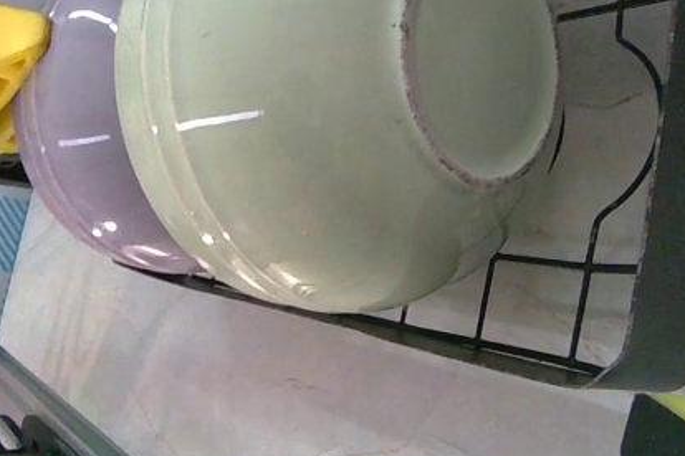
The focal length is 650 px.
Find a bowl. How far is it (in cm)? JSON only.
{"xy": [336, 66], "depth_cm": 15.3}
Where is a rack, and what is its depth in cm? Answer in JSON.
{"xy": [674, 323], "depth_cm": 16.5}
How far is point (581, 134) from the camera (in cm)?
24.8
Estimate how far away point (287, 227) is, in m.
0.165
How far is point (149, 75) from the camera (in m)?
0.166
